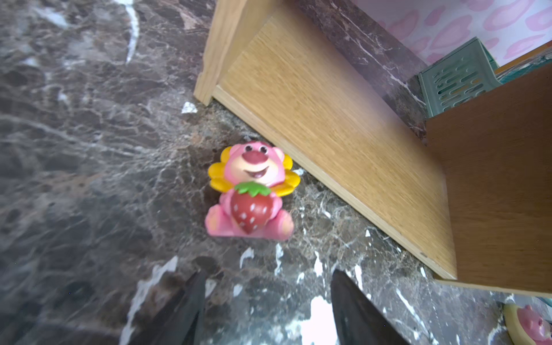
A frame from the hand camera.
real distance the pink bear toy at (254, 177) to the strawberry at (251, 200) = 0.6 inches
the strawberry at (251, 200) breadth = 0.9 inches
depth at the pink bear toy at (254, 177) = 4.3 inches
